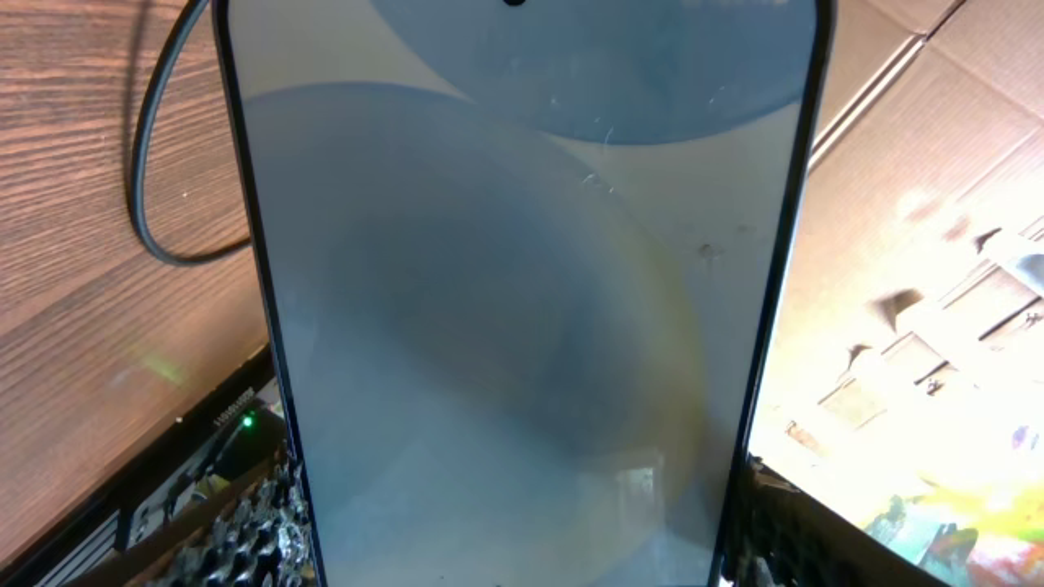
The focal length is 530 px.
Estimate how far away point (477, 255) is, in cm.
7.5
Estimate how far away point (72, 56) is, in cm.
16.1
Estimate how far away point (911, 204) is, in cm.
74.4
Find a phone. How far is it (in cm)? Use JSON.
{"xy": [524, 160], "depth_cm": 7.1}
